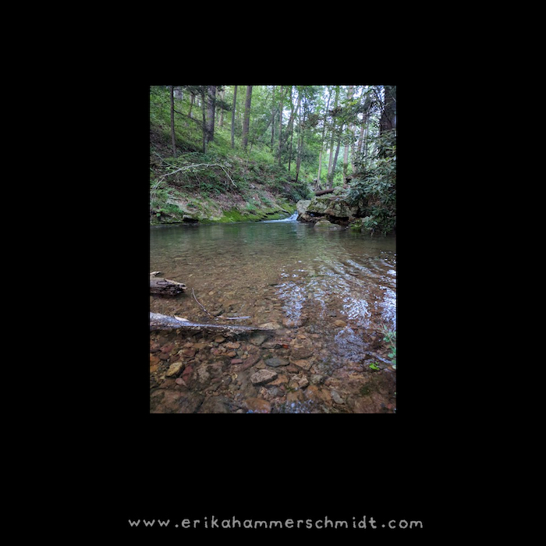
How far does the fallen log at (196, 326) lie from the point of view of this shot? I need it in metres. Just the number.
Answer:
2.86
